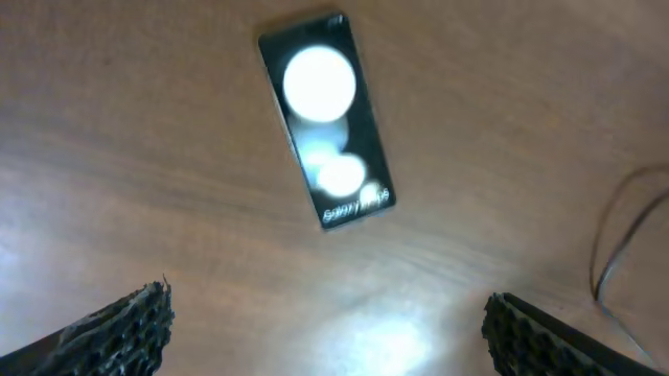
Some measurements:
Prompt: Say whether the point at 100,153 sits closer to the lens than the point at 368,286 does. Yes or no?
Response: yes

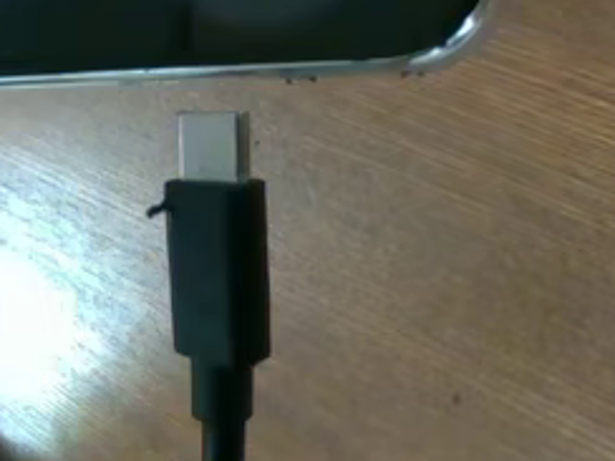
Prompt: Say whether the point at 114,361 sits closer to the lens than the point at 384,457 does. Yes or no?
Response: no

